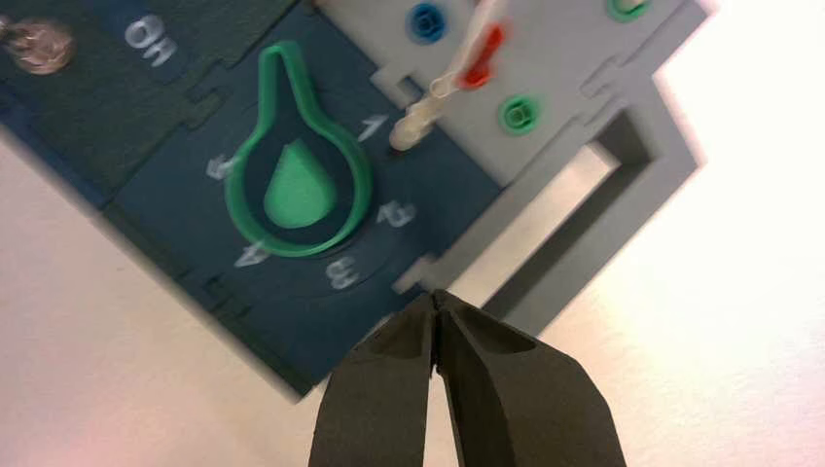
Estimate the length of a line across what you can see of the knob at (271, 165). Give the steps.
Physical size ≈ 4.4 cm
Opposite edges: (226, 193), (338, 124)
Size in the image = sqrt((338 - 226)^2 + (193 - 124)^2) = 132 px
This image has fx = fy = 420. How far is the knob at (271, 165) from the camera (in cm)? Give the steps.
Distance from the camera = focal length * physical size / size in the image = 420 * 4.4 / 132 = 14.0 cm
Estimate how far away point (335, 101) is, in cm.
13.9
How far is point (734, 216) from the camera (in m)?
0.231
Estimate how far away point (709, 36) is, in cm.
22.4
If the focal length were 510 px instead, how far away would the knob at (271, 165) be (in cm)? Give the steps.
Distance from the camera = focal length * physical size / size in the image = 510 * 4.4 / 132 = 17.0 cm
